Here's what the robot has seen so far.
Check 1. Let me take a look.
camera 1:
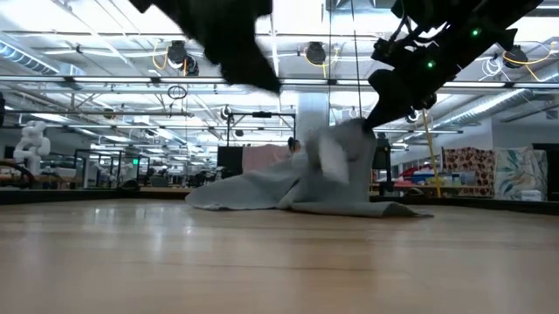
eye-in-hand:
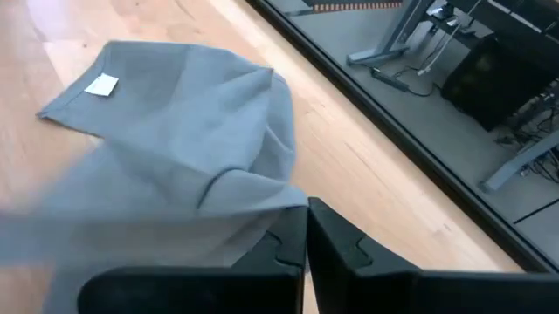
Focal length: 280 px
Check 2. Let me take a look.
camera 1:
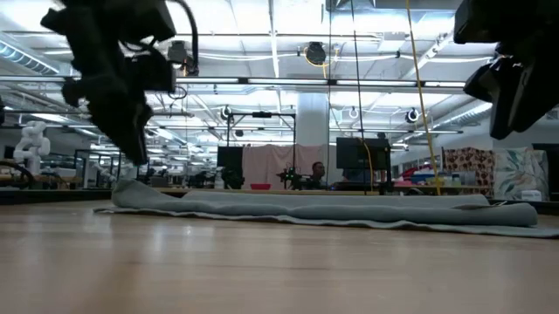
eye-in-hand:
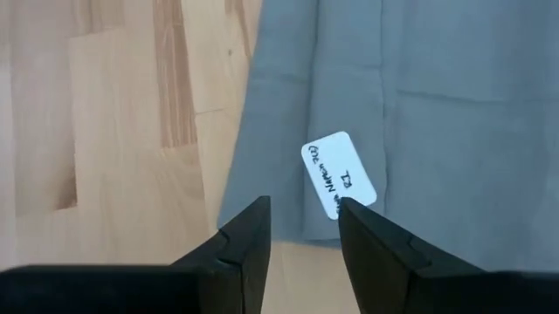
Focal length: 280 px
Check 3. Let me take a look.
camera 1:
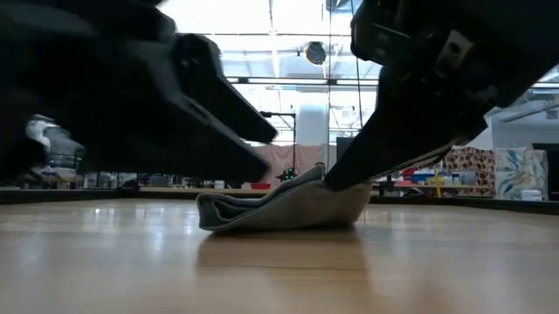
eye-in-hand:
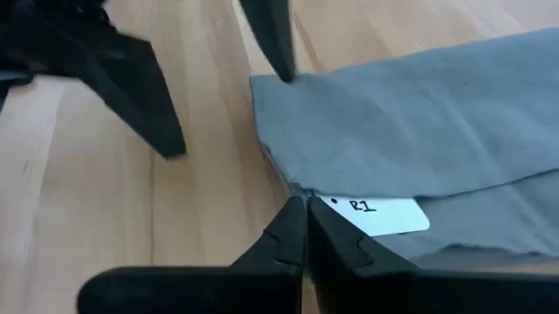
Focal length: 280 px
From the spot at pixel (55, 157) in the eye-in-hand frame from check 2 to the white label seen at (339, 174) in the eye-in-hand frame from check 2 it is 20.9 centimetres.
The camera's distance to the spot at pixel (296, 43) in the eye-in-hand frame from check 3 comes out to 20.9 centimetres.
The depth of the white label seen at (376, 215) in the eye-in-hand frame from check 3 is 13.4 centimetres.
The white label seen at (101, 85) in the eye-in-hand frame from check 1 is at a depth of 30.1 centimetres.
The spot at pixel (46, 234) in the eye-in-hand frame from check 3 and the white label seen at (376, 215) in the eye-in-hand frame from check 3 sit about 17.8 centimetres from each other.
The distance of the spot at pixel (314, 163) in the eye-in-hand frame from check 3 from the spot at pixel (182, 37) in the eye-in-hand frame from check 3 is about 16.0 centimetres.
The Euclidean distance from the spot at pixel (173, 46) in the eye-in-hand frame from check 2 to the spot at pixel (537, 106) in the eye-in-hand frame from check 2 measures 26.3 centimetres.
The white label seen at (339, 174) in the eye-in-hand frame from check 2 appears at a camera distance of 19.3 centimetres.
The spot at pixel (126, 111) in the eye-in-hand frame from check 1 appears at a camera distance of 28.7 centimetres.
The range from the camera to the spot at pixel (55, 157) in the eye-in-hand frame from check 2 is 21.0 centimetres.
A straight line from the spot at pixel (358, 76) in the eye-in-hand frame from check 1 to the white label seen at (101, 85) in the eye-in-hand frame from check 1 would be 198.3 centimetres long.
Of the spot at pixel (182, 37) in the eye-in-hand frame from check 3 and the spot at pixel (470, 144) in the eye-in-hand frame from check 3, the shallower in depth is the spot at pixel (470, 144) in the eye-in-hand frame from check 3.
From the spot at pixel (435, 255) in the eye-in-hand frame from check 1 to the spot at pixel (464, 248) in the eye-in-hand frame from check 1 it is 4.2 centimetres.
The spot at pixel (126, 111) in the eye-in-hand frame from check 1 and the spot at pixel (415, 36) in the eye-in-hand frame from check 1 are 291.9 centimetres apart.
